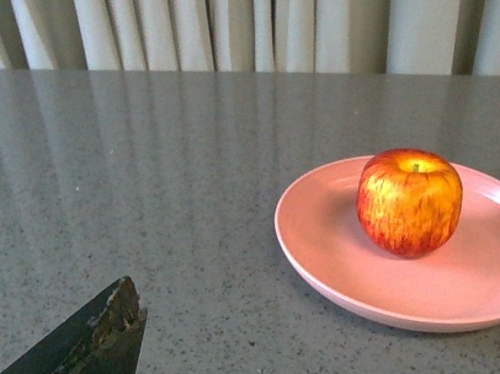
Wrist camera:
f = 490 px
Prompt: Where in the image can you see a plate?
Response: <477, 286>

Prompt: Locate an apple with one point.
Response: <411, 201>

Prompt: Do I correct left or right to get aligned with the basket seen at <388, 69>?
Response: can't see any basket

